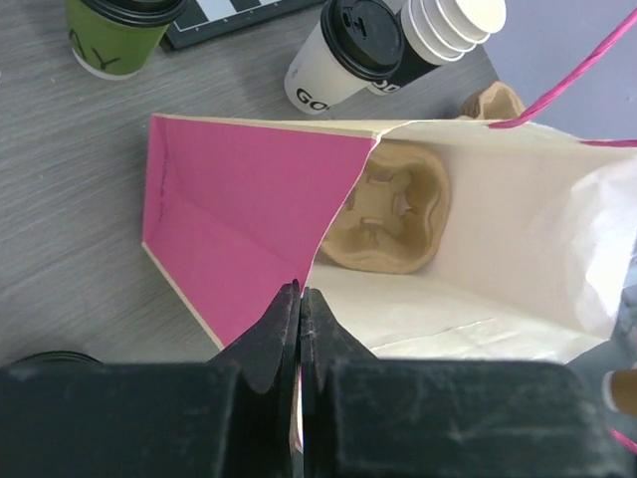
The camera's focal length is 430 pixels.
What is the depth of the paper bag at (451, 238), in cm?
29.1
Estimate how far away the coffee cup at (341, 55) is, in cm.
42.0
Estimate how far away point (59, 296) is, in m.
0.33
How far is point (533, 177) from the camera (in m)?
0.28
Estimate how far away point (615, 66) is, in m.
0.63
